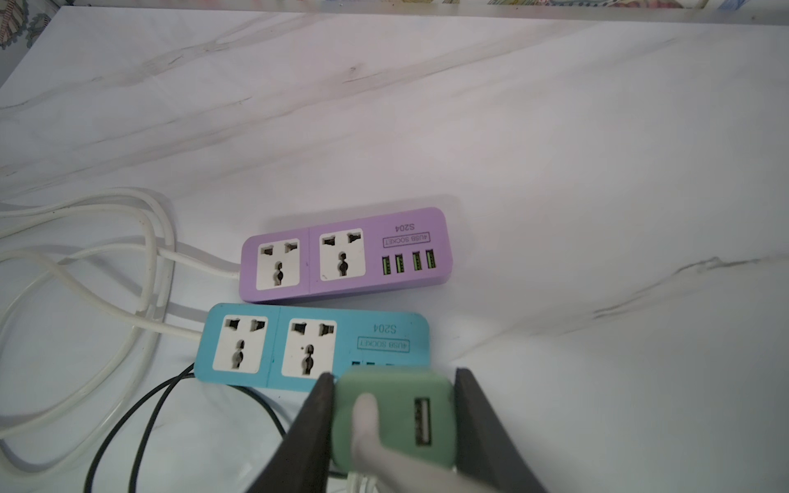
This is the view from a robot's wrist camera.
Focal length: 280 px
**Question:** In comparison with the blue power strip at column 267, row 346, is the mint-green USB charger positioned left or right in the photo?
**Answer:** Right.

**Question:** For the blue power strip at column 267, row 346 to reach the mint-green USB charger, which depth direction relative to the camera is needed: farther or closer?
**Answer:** Closer.

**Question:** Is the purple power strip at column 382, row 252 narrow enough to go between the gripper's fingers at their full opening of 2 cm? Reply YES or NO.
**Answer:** NO.

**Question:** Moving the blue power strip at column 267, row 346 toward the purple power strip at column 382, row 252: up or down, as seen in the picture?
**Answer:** Up.

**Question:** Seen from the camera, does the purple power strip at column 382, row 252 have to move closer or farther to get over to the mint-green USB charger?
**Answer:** Closer.

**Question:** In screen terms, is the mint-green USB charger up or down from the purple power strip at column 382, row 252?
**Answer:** Down.

